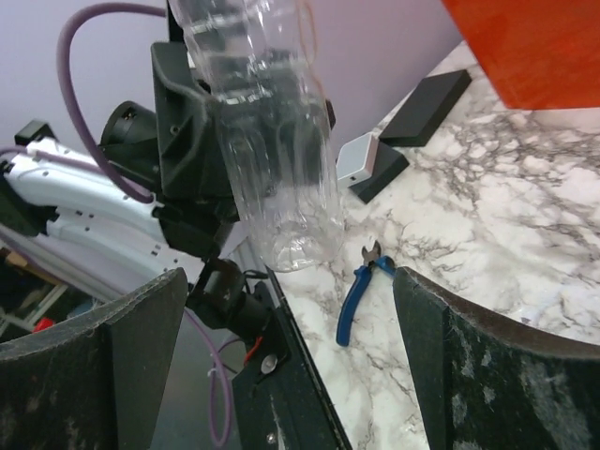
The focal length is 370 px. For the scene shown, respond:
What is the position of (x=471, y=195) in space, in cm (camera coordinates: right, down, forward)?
(21.7, -4.2, 47.3)

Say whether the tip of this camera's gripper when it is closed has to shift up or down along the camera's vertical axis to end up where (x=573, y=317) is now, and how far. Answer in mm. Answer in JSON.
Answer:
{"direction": "down", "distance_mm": 57}

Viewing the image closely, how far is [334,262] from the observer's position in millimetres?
577

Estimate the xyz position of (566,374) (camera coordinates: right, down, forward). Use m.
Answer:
(0.036, 0.020, 0.050)

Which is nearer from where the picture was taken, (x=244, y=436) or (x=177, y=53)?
(x=177, y=53)

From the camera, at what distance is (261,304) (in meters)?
0.588

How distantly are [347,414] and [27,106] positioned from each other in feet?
2.213

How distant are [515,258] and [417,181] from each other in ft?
0.714

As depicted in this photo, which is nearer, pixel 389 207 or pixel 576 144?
pixel 576 144

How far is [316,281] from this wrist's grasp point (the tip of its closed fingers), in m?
0.434

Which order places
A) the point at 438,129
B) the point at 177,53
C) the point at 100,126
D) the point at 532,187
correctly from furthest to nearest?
1. the point at 100,126
2. the point at 438,129
3. the point at 532,187
4. the point at 177,53

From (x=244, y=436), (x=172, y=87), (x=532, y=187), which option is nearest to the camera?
(x=172, y=87)

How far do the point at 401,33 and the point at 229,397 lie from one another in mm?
752

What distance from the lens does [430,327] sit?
0.341 ft

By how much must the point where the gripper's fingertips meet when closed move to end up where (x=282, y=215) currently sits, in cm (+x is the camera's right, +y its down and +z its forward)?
(-0.5, -2.6, 5.0)

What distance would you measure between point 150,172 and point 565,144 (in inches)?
17.76

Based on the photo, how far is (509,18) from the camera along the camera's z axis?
40.4 centimetres

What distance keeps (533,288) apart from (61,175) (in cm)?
48.9

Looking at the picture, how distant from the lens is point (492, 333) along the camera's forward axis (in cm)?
7.9

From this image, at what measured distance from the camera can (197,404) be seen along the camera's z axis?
0.582m

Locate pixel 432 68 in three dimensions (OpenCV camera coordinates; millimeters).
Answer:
(285, -348, 800)

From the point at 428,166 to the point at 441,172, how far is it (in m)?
0.033

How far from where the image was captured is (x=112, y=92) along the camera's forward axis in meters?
0.636

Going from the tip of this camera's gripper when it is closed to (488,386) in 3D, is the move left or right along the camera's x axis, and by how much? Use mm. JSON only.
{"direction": "right", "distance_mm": 42}

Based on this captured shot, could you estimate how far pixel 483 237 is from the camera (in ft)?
1.380

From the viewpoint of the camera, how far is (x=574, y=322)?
1.008ft

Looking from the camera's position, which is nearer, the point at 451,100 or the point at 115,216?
the point at 115,216
